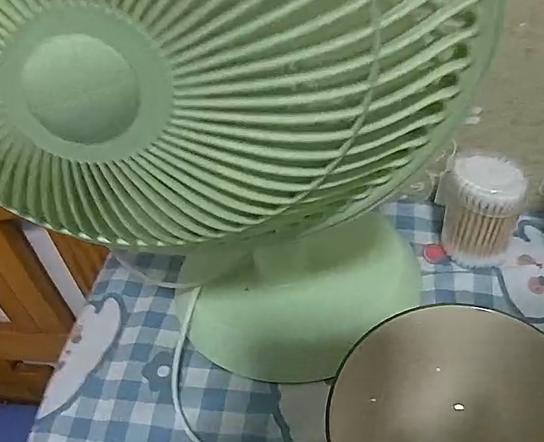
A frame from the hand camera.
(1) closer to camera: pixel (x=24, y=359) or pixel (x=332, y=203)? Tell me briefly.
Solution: From the camera's viewpoint, the closer of pixel (x=24, y=359) and pixel (x=332, y=203) is pixel (x=332, y=203).
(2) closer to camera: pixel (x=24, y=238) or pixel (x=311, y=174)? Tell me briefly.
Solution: In the depth comparison of pixel (x=24, y=238) and pixel (x=311, y=174), the closer one is pixel (x=311, y=174).
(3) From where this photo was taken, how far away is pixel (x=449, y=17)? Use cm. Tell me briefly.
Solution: The z-distance from the camera to pixel (x=449, y=17) is 11 centimetres.
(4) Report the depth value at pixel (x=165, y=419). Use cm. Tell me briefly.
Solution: In camera coordinates, pixel (x=165, y=419) has a depth of 26 centimetres.
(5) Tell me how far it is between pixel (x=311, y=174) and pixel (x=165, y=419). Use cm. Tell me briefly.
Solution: The distance of pixel (x=311, y=174) from pixel (x=165, y=419) is about 19 centimetres.
